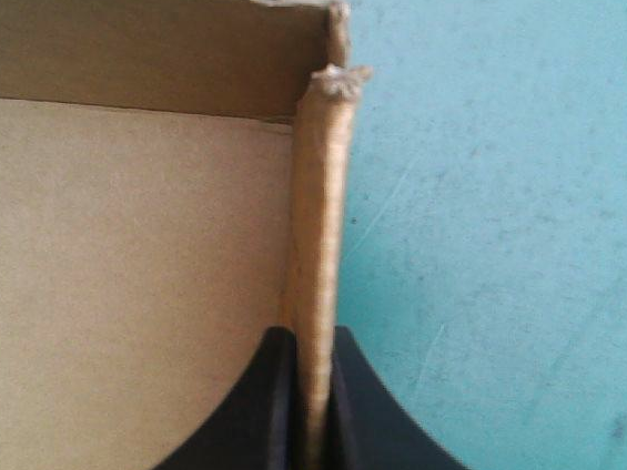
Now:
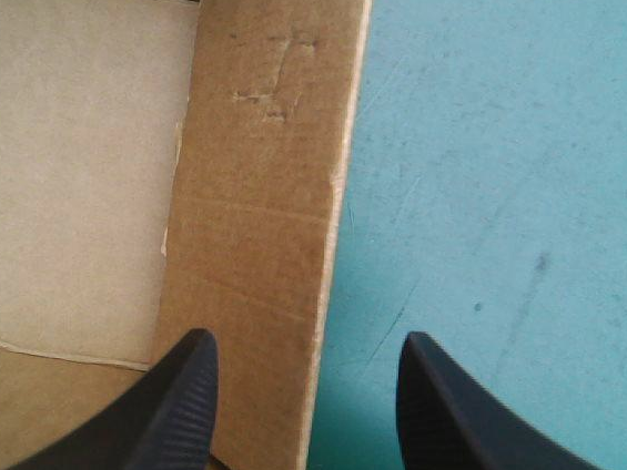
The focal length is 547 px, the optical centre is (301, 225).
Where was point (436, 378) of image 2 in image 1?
on the gripper
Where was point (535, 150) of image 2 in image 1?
[604, 276]
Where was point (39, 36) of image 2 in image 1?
out of view
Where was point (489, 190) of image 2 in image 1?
[544, 335]
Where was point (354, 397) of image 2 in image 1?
out of view
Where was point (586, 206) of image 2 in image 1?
out of view
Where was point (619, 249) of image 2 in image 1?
out of view
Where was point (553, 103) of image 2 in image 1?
out of view
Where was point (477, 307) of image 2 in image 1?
out of view
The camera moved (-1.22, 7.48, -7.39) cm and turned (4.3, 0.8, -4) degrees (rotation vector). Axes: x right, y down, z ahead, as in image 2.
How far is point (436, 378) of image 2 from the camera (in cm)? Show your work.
Match in image 1: it moves with the camera, so can't triangulate
Estimated depth ≈ 9.6 cm
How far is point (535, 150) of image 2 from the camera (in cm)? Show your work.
Match in image 1: (604, 276)
Lens distortion: small
With the camera's turn undone = (604, 276) rotated by (-4.3, -0.8, 4) degrees = (592, 338)
Parallax in y = 338 - 150 = 188 px
Pixels from centre = 338 - 225 = 113 px
Depth = (focal length × move down - pixels from centre × move ahead) / parallax = (547 × 7.48 - 113 × (-7.39)) / 188 = (4091.56 - (-835.07)) / 188 = 4926.63 / 188 = 26.2 cm
